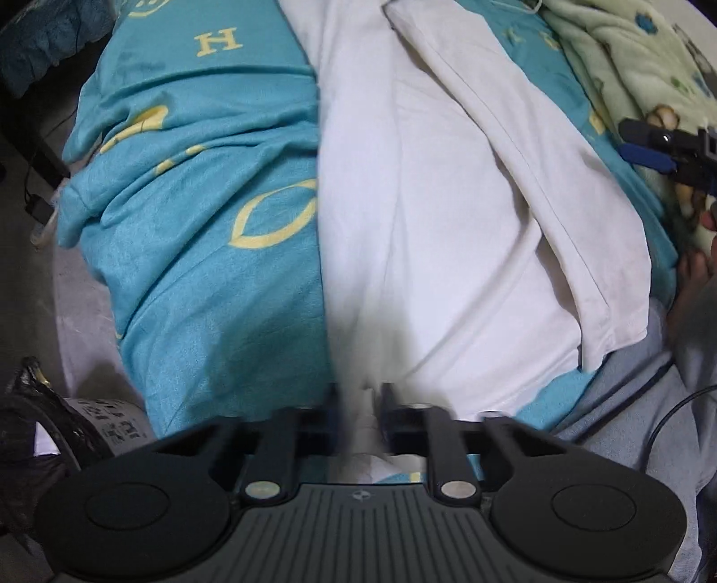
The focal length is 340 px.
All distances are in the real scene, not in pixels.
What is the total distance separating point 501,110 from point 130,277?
0.961ft

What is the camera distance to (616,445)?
7.59 inches

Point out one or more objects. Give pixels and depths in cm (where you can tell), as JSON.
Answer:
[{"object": "black bag", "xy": [27, 430]}, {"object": "teal bed sheet", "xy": [215, 233], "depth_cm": 17.8}, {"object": "white shirt", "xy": [429, 215], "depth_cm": 19.3}]

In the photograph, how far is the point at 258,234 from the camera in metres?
0.176

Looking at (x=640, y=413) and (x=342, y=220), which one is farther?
(x=640, y=413)

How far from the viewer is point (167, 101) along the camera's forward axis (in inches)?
6.88

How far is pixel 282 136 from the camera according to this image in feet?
0.607

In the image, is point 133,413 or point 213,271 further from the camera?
point 133,413

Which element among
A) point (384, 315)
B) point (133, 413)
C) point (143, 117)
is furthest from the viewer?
point (133, 413)

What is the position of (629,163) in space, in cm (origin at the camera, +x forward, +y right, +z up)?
(33.0, 39.0, 21.8)

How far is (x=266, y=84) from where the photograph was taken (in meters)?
0.211

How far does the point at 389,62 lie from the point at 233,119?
122mm

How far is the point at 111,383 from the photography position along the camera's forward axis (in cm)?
48.5

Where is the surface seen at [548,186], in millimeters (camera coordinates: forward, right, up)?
(210, 141, 95)

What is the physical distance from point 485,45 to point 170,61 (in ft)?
1.008

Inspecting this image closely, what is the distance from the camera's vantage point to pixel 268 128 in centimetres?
19.1

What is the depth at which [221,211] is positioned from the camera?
0.595 feet

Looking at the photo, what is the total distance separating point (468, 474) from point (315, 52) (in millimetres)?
295
